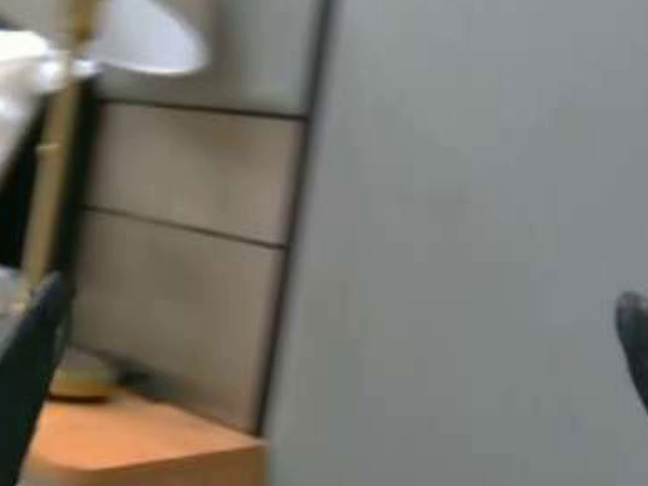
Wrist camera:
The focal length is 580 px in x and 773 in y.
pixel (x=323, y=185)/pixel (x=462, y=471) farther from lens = pixel (x=323, y=185)
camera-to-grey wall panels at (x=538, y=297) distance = 61 cm
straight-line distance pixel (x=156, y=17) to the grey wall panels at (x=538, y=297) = 53 cm
